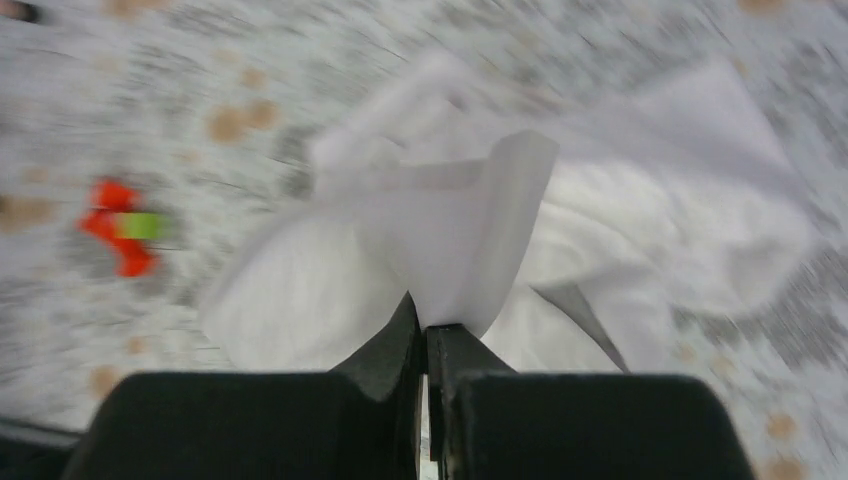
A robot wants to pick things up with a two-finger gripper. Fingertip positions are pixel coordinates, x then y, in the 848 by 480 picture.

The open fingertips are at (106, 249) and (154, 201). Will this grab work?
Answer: Yes

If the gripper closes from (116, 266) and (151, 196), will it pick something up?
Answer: Yes

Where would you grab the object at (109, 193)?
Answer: [[111, 258], [140, 197]]

